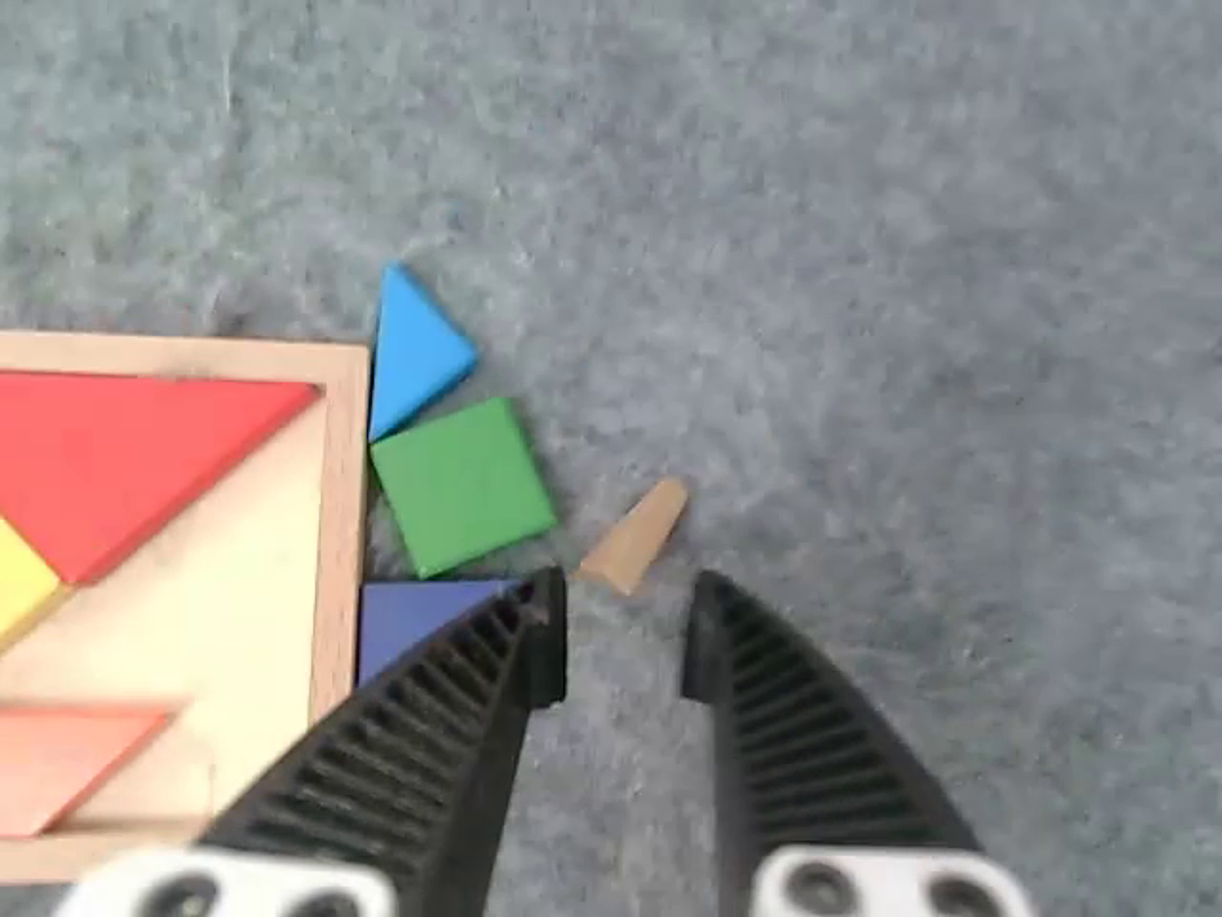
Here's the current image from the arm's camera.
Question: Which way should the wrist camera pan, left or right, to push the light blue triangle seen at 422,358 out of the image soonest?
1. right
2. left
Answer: 1

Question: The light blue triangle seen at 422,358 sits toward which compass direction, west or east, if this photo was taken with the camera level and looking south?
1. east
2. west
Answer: 1

